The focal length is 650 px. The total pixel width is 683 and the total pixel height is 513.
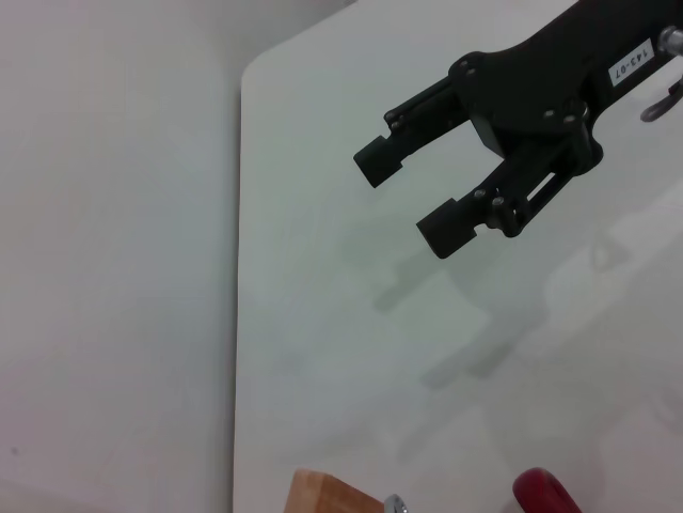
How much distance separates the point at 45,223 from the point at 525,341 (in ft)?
0.93

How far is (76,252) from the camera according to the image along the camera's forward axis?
0.40m

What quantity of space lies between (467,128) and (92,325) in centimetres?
27.4

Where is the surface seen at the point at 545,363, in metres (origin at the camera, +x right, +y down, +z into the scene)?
(0.110, 0.054, 0.338)

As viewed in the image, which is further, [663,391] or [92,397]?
[92,397]

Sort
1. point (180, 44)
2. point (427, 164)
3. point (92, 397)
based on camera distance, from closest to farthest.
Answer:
point (92, 397), point (427, 164), point (180, 44)

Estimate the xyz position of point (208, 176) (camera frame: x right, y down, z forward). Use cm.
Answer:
(-10.7, -7.0, 55.6)

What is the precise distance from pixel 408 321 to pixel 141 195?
0.708ft

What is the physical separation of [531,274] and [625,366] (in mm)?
72

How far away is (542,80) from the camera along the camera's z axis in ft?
0.85

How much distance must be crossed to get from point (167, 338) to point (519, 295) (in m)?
0.24

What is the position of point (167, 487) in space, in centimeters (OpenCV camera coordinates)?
(-10.5, 14.5, 41.4)

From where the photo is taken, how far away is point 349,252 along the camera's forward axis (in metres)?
0.45

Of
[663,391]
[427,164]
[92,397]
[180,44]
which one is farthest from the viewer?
[180,44]

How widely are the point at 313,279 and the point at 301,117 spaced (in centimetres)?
16.5

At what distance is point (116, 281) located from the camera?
1.398ft

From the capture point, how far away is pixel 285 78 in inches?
23.28

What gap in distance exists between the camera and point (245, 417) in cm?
43.4

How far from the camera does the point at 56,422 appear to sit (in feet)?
1.17

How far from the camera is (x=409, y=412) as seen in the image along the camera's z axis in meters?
0.37

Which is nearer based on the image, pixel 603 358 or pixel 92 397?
pixel 603 358

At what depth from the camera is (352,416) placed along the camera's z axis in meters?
0.39
